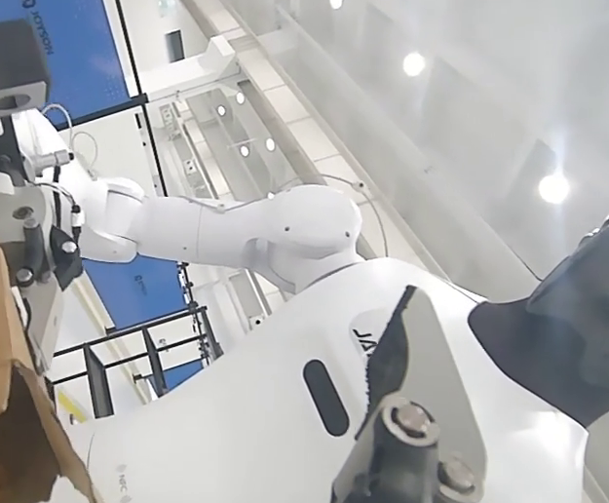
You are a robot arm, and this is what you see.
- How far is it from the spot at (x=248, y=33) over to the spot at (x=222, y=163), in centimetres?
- It comes to 179.9 centimetres.
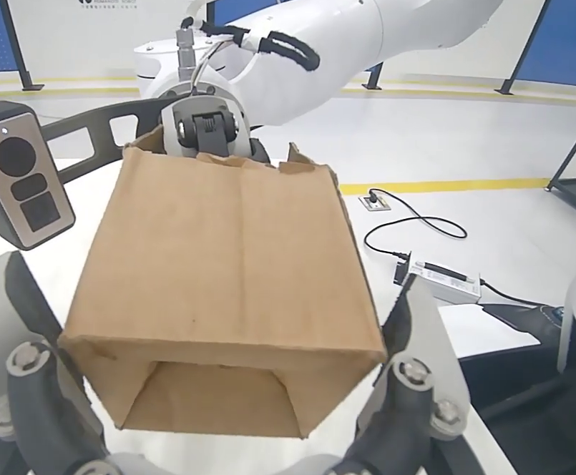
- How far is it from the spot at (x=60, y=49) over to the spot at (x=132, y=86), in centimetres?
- It comes to 56.8 centimetres.
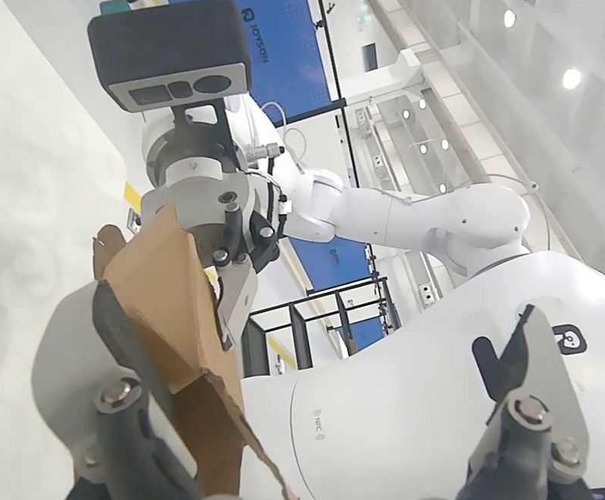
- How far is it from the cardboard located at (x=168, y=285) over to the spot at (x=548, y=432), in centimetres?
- It comes to 14.1 centimetres.
